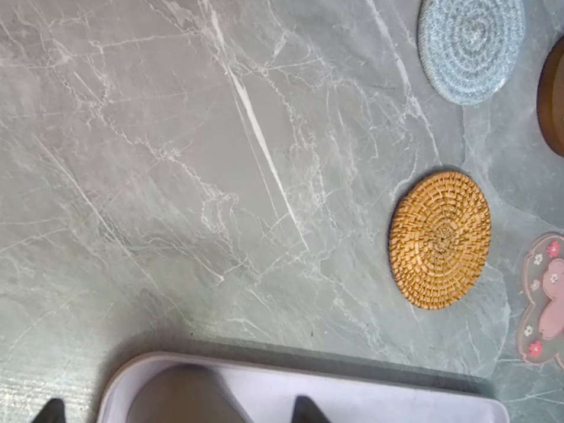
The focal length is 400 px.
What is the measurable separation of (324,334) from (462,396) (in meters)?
0.147

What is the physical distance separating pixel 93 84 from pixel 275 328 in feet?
0.668

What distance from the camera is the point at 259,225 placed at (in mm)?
285

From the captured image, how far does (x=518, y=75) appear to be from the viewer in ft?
1.297

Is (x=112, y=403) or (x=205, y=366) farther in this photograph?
(x=205, y=366)

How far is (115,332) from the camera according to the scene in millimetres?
241

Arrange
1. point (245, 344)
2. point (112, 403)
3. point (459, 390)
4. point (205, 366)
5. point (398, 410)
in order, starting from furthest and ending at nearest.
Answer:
point (459, 390) > point (398, 410) > point (245, 344) > point (205, 366) > point (112, 403)

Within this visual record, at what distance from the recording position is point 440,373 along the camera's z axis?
1.317 feet

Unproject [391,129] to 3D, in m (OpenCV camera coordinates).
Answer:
(0.079, -0.059, 0.333)

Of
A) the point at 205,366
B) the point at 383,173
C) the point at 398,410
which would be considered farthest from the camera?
the point at 398,410

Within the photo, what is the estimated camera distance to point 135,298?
0.245m

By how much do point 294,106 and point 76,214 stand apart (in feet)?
0.533

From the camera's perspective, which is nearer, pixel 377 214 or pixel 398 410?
pixel 377 214

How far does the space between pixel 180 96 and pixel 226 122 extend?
0.035 metres

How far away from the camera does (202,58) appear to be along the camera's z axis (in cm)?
24.5

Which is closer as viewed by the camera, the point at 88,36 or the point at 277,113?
the point at 88,36

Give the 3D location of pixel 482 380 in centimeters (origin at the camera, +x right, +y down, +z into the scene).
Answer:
(17.5, 14.5, 43.2)

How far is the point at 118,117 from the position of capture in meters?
0.223

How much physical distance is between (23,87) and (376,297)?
29.4 centimetres

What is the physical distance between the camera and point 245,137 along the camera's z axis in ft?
0.884

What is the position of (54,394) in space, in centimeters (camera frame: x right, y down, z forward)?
(-14.1, 10.8, 22.6)

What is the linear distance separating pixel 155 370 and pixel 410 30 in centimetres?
29.6

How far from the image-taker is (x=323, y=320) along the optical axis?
0.326m
